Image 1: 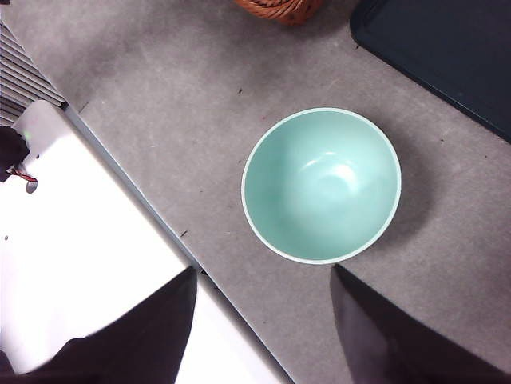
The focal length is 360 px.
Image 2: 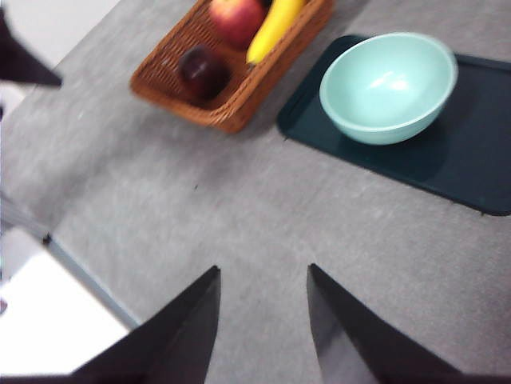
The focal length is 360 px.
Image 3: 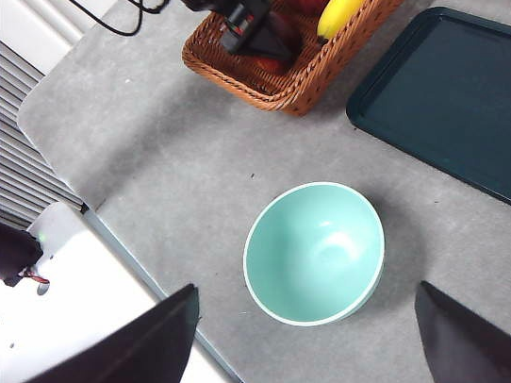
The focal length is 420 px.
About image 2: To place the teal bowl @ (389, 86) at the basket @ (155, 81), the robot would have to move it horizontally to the left in the image.
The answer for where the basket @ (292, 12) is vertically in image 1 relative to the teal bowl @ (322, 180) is up.
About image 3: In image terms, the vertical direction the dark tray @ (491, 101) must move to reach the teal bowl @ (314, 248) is down.
